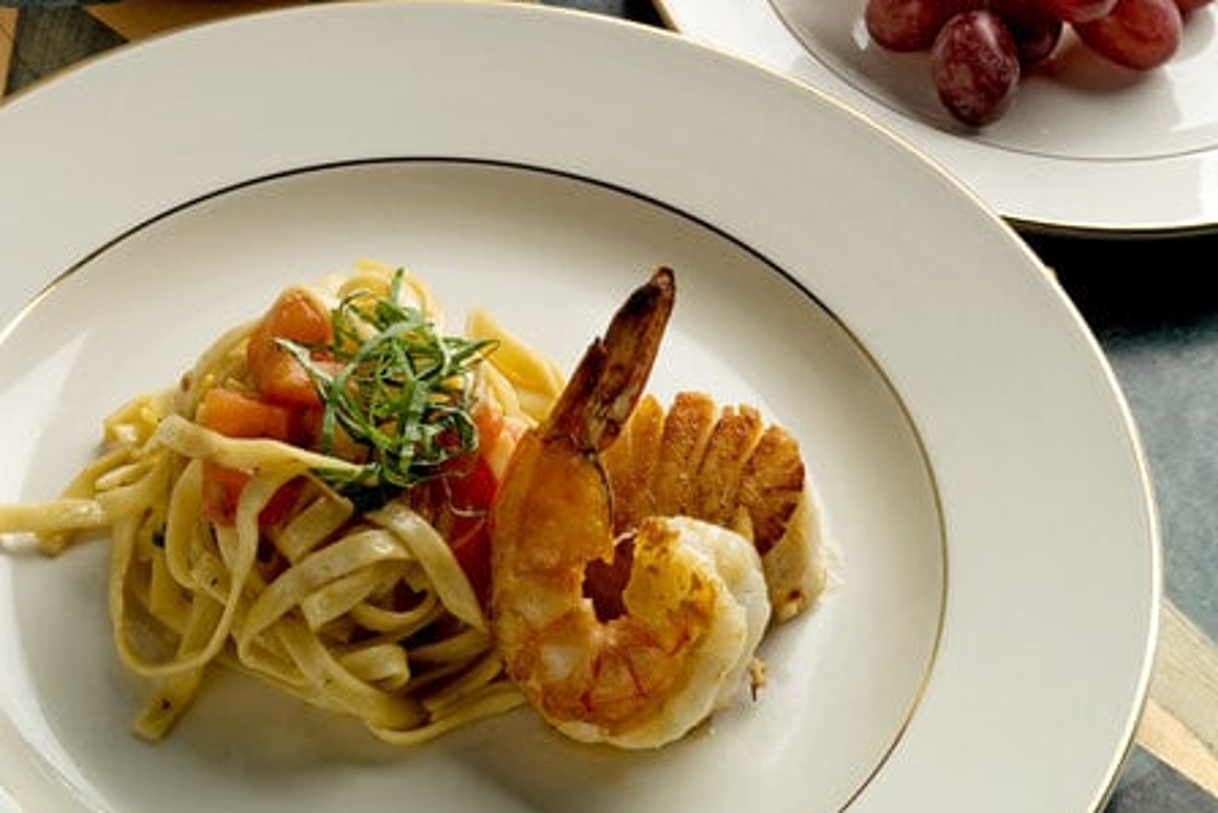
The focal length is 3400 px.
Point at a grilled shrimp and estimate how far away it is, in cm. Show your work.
Location: (607, 572)
Endpoints: (618, 311), (640, 746)
Size in pixels = sqrt((640 - 618)**2 + (746 - 311)**2) = 436 px
Physical size ~ 7.9 cm
Distance = focal length * physical size / size in pixels = 3400 * 7.9 / 436 = 61.6 cm
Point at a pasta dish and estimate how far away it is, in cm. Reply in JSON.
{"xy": [439, 523], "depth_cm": 65.6}
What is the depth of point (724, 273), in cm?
69.3
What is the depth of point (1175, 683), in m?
0.662
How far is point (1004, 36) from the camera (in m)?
0.729
